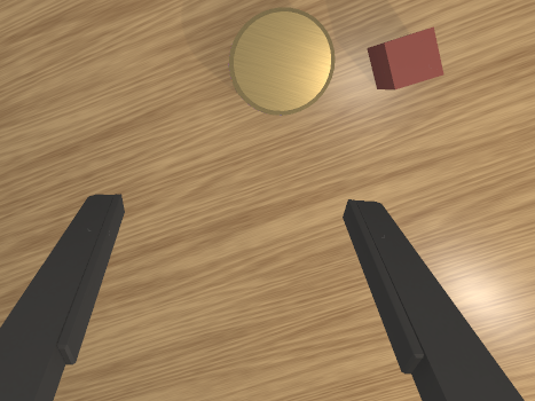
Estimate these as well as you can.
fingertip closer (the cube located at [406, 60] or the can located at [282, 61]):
The can.
